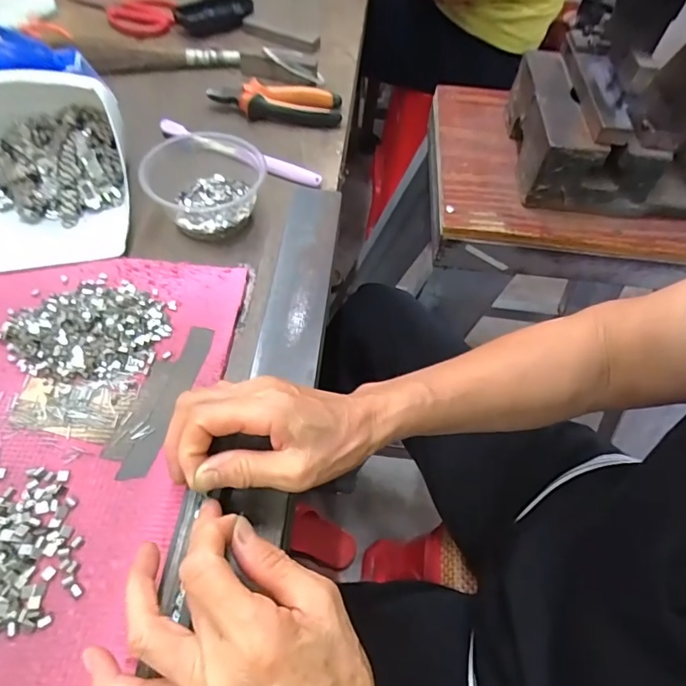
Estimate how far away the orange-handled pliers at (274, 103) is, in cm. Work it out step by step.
Opposite edges: (206, 94), (341, 109)
Physical size parallel to the image plane ≈ 15.9 cm
Size in pixels = √((341 − 206)² + (109 − 94)²) = 136 px
Focal length ≈ 480 px
Distance = focal length × physical size ÷ size in pixels = 480 × 15.9 ÷ 136 = 56.1 cm
